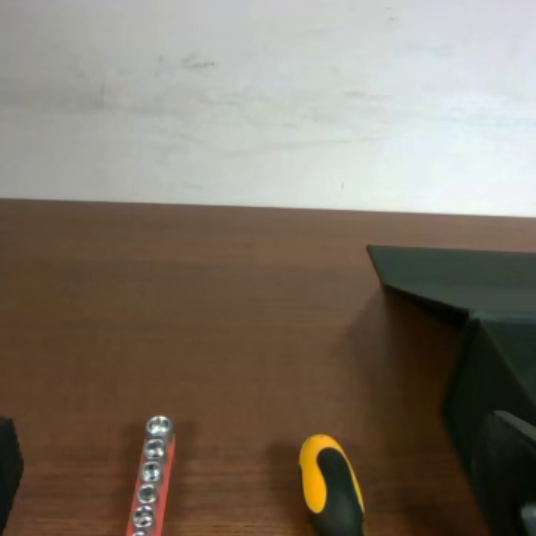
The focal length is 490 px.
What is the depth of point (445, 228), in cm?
60.8
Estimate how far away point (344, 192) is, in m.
0.629
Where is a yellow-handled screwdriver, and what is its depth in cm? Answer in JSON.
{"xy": [331, 486], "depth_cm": 24.5}
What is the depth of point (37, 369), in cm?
34.7
